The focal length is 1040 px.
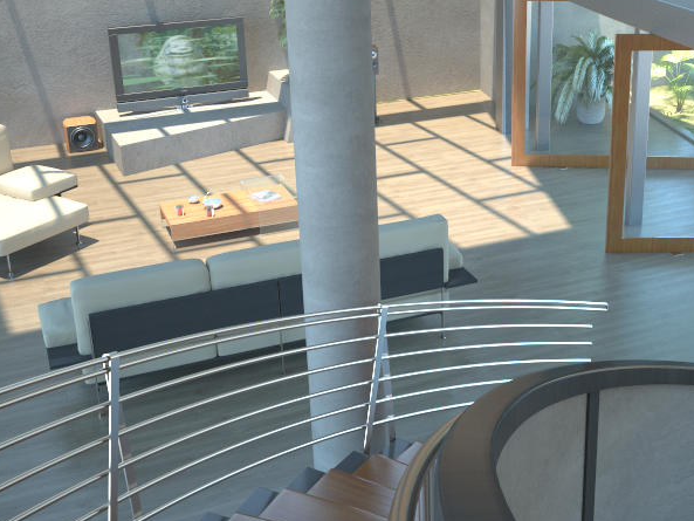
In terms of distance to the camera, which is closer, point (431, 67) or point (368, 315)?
point (368, 315)

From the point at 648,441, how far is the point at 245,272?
3.39 m

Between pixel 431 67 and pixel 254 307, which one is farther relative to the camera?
pixel 431 67

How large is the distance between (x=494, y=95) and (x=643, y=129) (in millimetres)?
5260

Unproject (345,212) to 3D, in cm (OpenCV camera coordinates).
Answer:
(0, -22, 481)

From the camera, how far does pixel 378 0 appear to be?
1341 cm

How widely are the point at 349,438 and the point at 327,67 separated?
1.91m

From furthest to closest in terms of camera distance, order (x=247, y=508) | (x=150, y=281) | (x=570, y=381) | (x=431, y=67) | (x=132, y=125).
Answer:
(x=431, y=67), (x=132, y=125), (x=150, y=281), (x=247, y=508), (x=570, y=381)

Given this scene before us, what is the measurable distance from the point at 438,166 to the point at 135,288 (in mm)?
5252

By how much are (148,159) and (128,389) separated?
187 inches

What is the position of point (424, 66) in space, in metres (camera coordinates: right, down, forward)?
(1.05, -2.64, 13.97)

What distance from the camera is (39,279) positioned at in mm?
9212

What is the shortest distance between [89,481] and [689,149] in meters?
6.73

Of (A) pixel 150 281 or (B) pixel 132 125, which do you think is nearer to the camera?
(A) pixel 150 281

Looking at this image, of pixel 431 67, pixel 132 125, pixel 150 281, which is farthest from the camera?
pixel 431 67

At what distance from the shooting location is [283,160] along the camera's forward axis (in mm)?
11870

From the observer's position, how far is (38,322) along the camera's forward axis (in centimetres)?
846

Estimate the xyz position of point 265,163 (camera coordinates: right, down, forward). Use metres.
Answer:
(-0.92, -1.10, 11.82)

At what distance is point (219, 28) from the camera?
12.5 meters

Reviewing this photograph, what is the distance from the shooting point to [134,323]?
275 inches

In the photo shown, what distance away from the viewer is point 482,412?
2409 mm

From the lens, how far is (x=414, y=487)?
6.07ft

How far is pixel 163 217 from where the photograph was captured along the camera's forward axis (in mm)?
10115
